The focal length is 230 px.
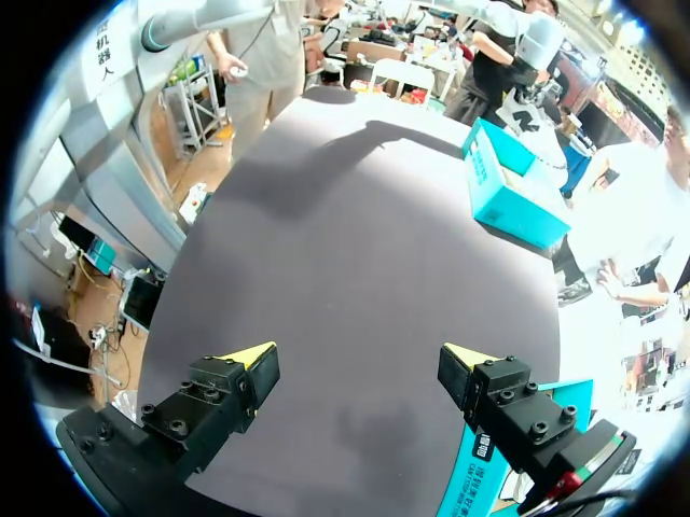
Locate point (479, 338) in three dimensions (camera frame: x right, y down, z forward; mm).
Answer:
(242, 150, 400)

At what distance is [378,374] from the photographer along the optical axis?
1.143 feet

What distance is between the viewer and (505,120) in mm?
483

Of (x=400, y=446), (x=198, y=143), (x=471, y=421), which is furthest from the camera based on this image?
(x=198, y=143)

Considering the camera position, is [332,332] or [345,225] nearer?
[332,332]

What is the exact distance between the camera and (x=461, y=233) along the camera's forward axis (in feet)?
1.66

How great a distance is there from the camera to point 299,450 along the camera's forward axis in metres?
0.27

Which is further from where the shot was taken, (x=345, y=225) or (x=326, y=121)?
(x=326, y=121)

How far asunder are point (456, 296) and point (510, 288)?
173 millimetres

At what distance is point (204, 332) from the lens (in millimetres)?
323

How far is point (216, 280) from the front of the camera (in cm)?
36.7

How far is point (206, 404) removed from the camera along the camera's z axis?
0.168 feet

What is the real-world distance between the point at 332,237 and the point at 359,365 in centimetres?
24.6

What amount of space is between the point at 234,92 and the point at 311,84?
108.0cm

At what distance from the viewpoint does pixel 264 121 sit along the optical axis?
0.89 metres

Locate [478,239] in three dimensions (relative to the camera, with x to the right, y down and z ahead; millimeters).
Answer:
(293, -63, 508)

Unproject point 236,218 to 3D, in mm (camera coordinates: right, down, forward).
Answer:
(-264, -100, 429)

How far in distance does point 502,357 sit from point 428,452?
25.1 centimetres

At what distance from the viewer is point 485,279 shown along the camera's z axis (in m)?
0.46

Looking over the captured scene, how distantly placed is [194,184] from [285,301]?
1.64 m

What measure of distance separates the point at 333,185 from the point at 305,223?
0.12 meters

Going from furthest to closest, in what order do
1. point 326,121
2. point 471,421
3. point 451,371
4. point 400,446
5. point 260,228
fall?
point 326,121 > point 260,228 > point 400,446 > point 451,371 > point 471,421

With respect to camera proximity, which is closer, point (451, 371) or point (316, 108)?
point (451, 371)
